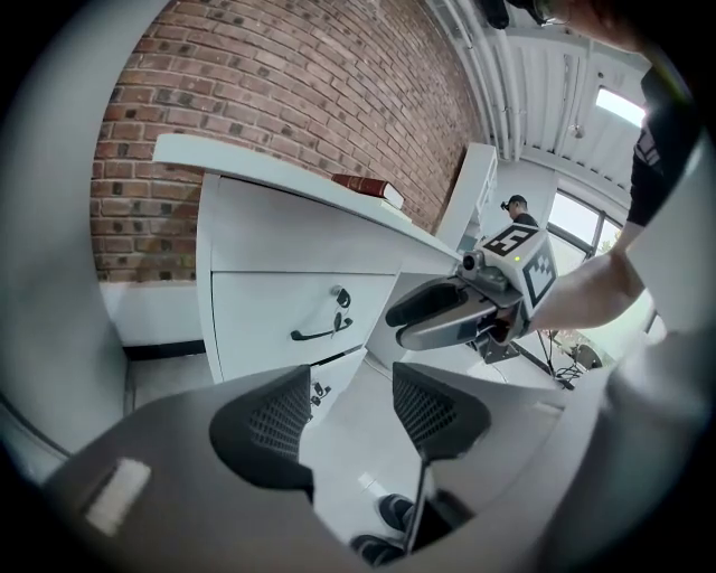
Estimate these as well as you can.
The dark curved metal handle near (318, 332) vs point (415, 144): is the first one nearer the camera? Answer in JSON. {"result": true}
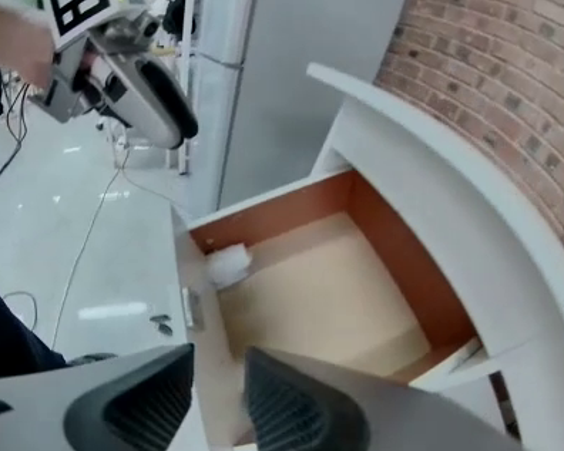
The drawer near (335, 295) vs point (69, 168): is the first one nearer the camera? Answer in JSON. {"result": true}
